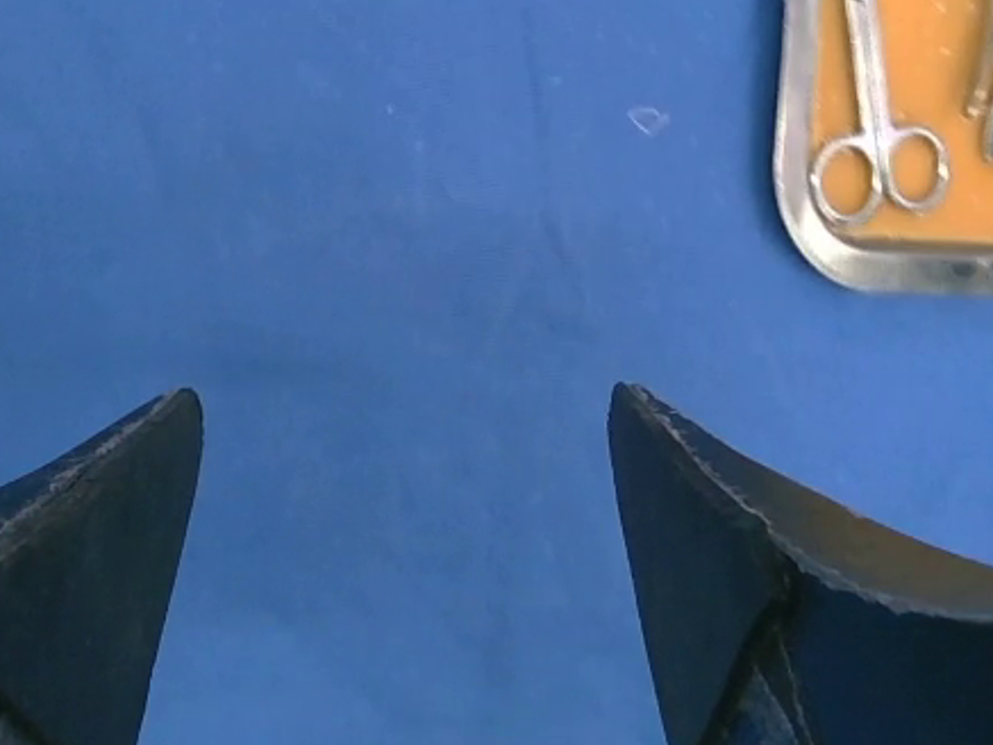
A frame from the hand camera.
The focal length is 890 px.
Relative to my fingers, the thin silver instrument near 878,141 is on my right.
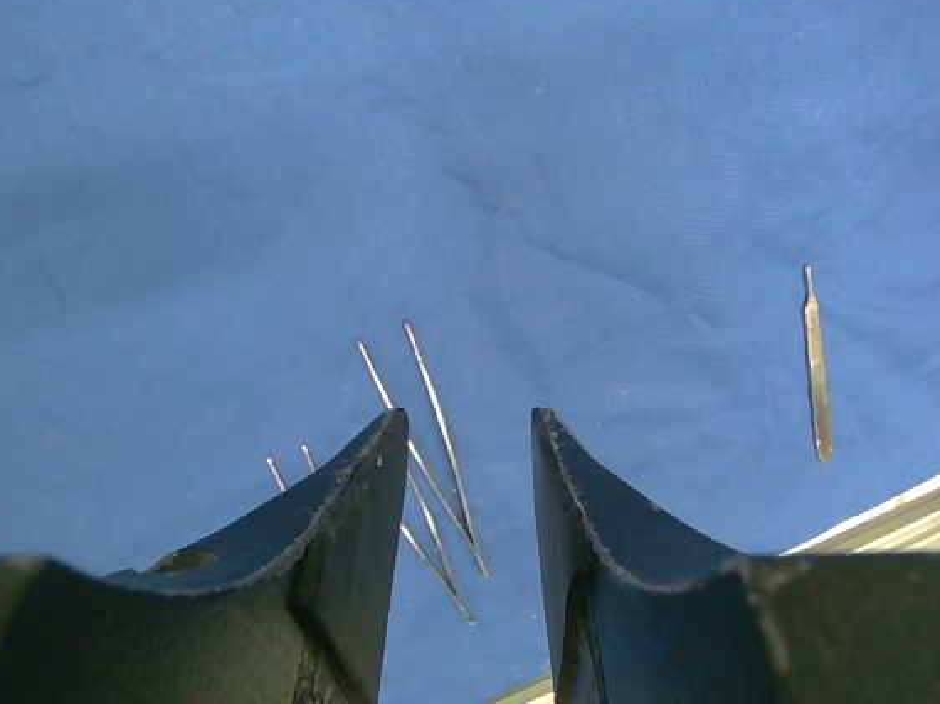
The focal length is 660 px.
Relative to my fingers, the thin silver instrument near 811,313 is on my right.
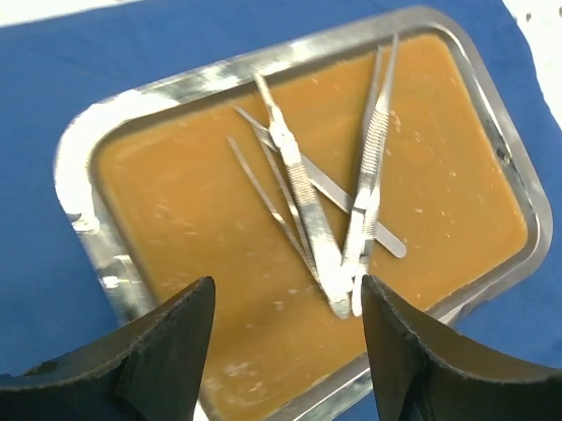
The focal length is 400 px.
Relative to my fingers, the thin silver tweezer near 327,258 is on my right.
